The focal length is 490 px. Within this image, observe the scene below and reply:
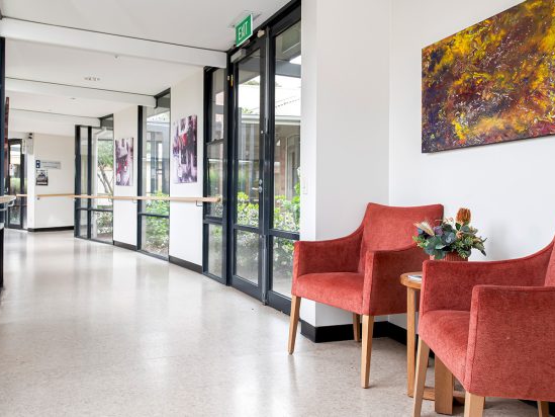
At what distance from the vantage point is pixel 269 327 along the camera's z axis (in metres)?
3.89

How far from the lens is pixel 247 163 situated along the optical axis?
5.27 metres

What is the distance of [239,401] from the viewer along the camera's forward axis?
8.13 ft

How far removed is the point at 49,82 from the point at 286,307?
17.2 feet

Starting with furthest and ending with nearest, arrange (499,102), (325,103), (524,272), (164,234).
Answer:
(164,234), (325,103), (499,102), (524,272)

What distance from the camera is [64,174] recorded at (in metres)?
12.9

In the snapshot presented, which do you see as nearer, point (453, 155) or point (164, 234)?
point (453, 155)

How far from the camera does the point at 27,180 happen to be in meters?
12.9

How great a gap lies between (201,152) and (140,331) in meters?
3.14

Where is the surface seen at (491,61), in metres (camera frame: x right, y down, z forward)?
(1.22, -0.84, 2.80)

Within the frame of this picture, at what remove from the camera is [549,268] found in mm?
2245

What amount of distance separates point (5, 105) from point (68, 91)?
2360 millimetres

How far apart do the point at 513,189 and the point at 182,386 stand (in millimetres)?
2102

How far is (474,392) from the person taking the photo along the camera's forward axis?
5.60ft

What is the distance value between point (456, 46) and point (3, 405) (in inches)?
127

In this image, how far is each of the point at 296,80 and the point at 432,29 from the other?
1.29m

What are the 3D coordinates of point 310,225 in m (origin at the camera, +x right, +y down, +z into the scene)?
(0.25, 0.13, 3.69)

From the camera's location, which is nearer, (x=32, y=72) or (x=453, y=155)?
(x=453, y=155)

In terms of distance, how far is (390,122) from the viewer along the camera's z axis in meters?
3.82

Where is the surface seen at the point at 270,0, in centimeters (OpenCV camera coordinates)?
(-6, -178, 421)

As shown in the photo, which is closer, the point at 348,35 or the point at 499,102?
the point at 499,102

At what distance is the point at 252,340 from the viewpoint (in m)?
3.53

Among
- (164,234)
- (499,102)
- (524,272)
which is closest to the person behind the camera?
(524,272)
